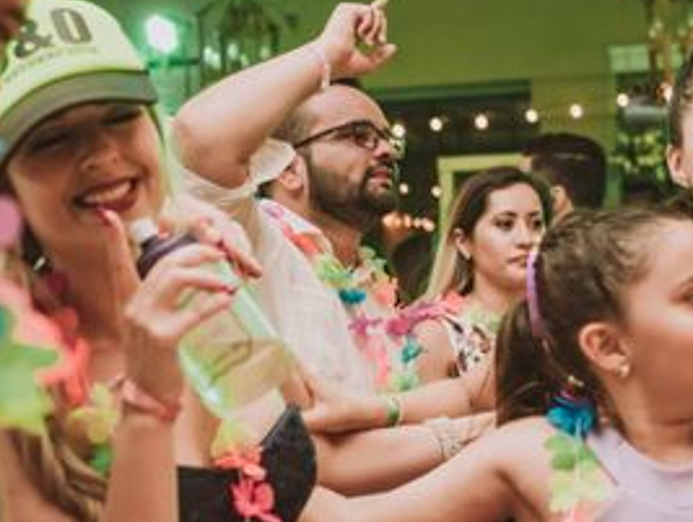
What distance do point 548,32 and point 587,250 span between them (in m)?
9.04

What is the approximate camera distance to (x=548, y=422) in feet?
6.97

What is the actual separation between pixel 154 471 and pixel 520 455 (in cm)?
87

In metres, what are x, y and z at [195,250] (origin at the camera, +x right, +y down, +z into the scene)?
(-0.13, -0.01, 1.28)

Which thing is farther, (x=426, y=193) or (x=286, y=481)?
(x=426, y=193)

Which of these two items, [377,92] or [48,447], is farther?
[377,92]

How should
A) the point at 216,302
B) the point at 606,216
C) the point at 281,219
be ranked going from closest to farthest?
the point at 216,302 < the point at 606,216 < the point at 281,219

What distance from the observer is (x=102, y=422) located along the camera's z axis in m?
1.60

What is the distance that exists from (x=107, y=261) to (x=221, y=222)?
0.17m

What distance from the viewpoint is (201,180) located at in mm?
2341

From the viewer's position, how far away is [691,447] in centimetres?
206

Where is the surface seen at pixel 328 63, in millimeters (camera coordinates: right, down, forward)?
(-28, -307, 2299)

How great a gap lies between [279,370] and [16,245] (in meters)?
0.31

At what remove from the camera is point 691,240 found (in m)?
2.14

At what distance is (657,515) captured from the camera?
197 cm

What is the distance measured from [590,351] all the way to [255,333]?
0.75 m

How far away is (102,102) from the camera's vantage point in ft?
5.31

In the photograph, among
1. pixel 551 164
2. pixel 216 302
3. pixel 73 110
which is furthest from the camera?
pixel 551 164

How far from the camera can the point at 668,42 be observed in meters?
7.56

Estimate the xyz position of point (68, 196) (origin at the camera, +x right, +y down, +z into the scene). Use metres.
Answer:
(-0.31, -0.07, 1.64)

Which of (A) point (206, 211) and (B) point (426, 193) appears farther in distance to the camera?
(B) point (426, 193)

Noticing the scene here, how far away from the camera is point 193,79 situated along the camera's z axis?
11.1m

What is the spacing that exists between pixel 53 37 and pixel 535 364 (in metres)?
0.98
